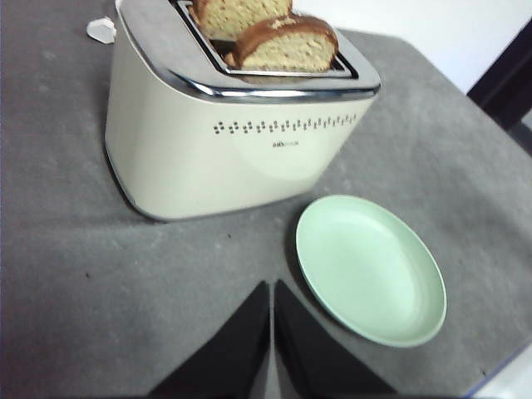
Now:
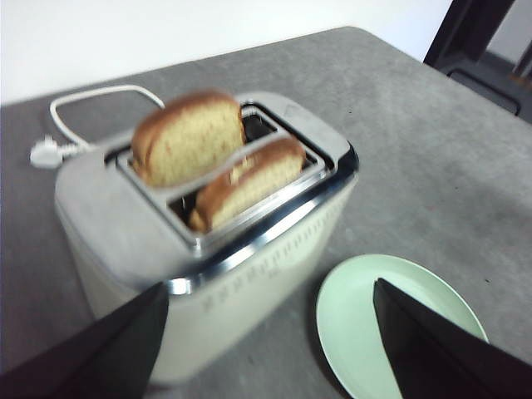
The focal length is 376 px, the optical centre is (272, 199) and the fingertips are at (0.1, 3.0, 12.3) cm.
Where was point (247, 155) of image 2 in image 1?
[291, 16]
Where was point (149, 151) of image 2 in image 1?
[206, 1]
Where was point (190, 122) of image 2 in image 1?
out of view
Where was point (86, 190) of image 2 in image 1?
[147, 6]
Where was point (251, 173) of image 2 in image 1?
[290, 29]
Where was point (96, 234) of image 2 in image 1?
[147, 32]
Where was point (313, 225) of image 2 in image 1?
[324, 119]
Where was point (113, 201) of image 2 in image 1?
[167, 20]
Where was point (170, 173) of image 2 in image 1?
[218, 26]
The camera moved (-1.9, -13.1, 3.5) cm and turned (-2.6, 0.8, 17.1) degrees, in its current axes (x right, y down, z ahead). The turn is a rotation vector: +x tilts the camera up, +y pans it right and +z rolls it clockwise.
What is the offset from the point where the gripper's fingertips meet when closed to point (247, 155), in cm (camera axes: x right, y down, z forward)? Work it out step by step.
In image 1: (291, 16)
Lens distortion: small
Without the rotation = (291, 16) rotated by (2.6, -0.8, -17.1) degrees = (228, -2)
Disparity in y = -2 - 155 = -157 px
Pixels from centre = -2 - 199 = -201 px
Depth = (focal length * move down - pixels from centre * move ahead) / disparity = (376 * (-13.1) - (-201) * 3.5) / (-157) = (-4925.6 - (-703.5)) / (-157) = -4222.1 / (-157) = 26.9 cm
Right of the camera = (x - centre x) * depth / focal length = (247 - 272) * 26.9 / 376 = -1.8 cm
Down from the camera = (y - centre y) * depth / focal length = (155 - 199) * 26.9 / 376 = -3.1 cm
From the fingertips = (right, down, depth) - fingertips = (-1.8, -3.1, 26.9) - (0.1, 3.0, 12.3) = (-1.9, -6.1, 14.6) cm
Between the fingers? no
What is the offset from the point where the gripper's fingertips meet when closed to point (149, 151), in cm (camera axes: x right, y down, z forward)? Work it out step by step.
In image 1: (206, 1)
Lens distortion: small
Without the rotation = (206, 1) rotated by (2.6, -0.8, -17.1) degrees = (140, 8)
Disparity in y = 8 - 151 = -143 px
Pixels from centre = 8 - 199 = -191 px
Depth = (focal length * move down - pixels from centre * move ahead) / disparity = (376 * (-13.1) - (-191) * 3.5) / (-143) = (-4925.6 - (-668.5)) / (-143) = -4257.1 / (-143) = 29.8 cm
Right of the camera = (x - centre x) * depth / focal length = (149 - 272) * 29.8 / 376 = -9.7 cm
Down from the camera = (y - centre y) * depth / focal length = (151 - 199) * 29.8 / 376 = -3.8 cm
From the fingertips = (right, down, depth) - fingertips = (-9.7, -3.8, 29.8) - (0.1, 3.0, 12.3) = (-9.8, -6.8, 17.5) cm
Between the fingers? no
